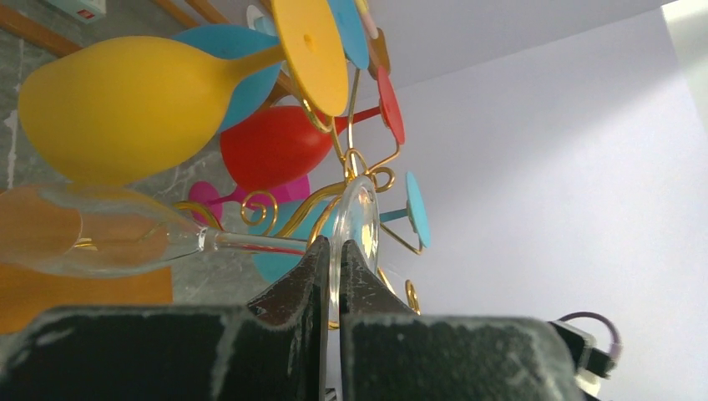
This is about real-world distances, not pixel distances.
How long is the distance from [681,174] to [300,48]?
84.0 centimetres

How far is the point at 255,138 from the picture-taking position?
348 mm

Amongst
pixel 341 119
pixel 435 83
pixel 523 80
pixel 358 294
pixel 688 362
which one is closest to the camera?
pixel 358 294

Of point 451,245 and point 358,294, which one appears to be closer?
point 358,294

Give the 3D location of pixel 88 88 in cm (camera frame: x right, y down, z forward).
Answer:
(-12.9, -5.6, 17.4)

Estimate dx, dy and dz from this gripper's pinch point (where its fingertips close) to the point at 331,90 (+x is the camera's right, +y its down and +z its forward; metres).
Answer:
(-0.004, -0.072, 0.026)

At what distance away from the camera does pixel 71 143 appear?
0.591ft

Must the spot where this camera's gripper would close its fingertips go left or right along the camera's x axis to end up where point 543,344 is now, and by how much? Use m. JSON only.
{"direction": "right", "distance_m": 0.023}

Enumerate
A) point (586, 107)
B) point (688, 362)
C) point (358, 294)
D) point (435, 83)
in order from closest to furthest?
1. point (358, 294)
2. point (688, 362)
3. point (586, 107)
4. point (435, 83)

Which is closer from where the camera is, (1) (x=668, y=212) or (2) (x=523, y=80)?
(1) (x=668, y=212)

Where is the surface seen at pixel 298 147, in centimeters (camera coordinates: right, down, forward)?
(-5.2, -5.3, 34.6)

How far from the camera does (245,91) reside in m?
0.276

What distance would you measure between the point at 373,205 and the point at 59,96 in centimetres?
16.5

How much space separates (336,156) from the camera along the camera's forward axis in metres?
0.953

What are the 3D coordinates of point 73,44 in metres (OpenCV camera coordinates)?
(-0.310, -0.175, 0.395)

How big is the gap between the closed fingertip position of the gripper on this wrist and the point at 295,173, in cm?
22.3

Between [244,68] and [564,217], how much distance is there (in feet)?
2.454

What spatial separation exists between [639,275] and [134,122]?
2.765 ft

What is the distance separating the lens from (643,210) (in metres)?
0.694

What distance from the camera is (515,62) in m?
0.828

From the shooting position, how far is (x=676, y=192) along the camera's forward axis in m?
0.681

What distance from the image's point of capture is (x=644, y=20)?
0.744 m

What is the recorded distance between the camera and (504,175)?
796mm

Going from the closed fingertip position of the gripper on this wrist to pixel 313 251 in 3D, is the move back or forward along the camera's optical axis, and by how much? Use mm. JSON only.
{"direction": "back", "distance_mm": 25}

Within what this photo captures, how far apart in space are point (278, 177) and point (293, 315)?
29.6 cm

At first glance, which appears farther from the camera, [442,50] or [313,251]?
[442,50]

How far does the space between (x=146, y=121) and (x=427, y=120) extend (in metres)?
0.776
